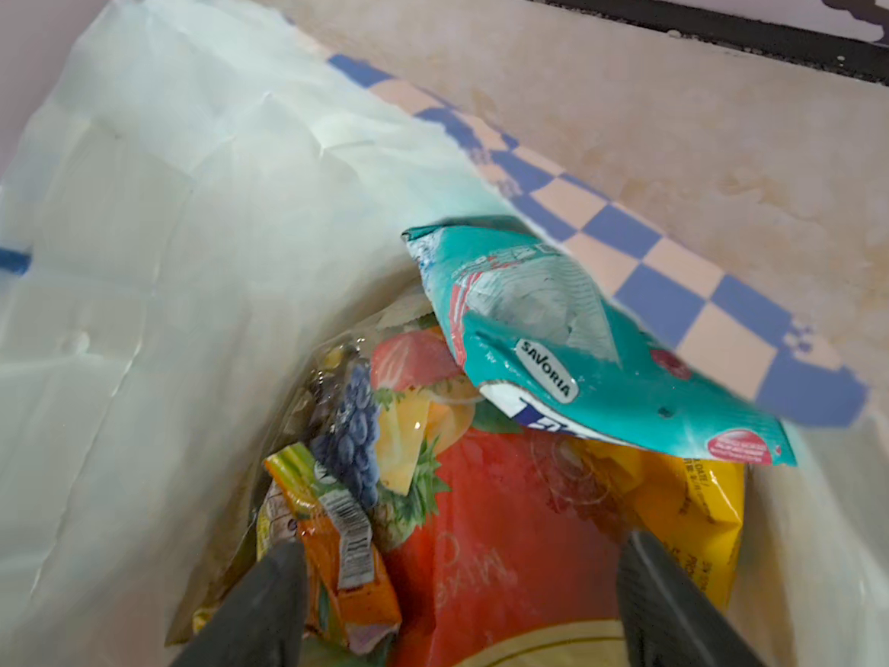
If the orange packet at (x=351, y=593) and the yellow packet at (x=681, y=495) got mixed up and traded places, where would the yellow packet at (x=681, y=495) sit relative to the orange packet at (x=351, y=593) afterward, left or right?
Answer:
Left
Camera's view: is rightward or leftward the way to push the orange packet at (x=351, y=593) so it ends up touching the yellow packet at (x=681, y=495)?
Answer:
Rightward
